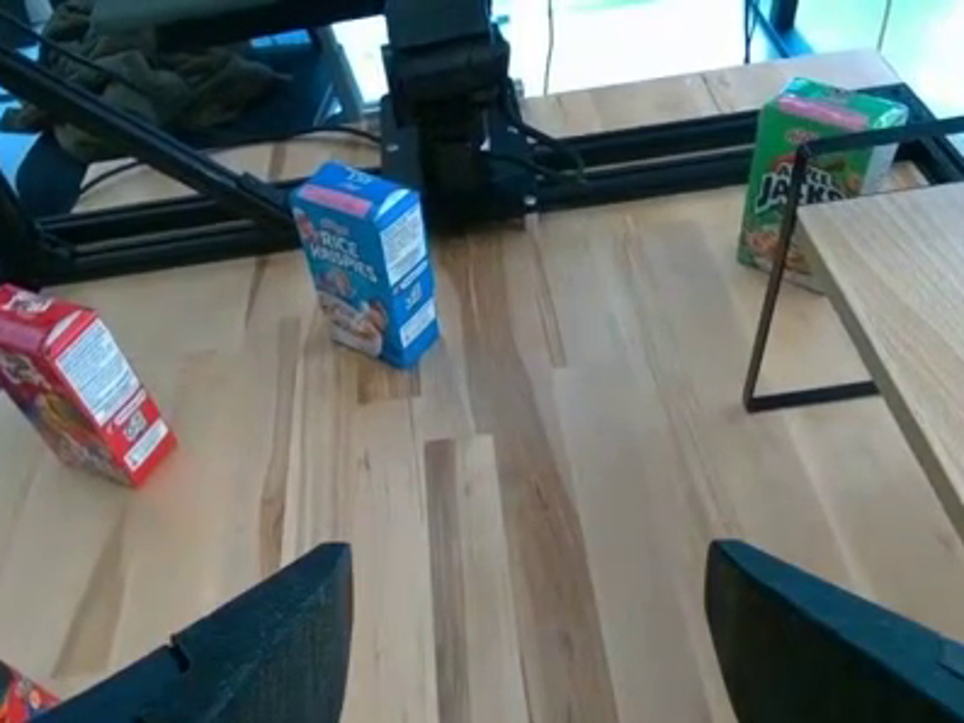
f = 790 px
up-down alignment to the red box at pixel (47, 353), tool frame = 5.0 centimetres down
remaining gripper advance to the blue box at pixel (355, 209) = 38.4 centimetres
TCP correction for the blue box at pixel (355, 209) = 7.5 centimetres left; 1.9 centimetres up
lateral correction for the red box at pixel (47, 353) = left
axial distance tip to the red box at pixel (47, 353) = 31.4 centimetres
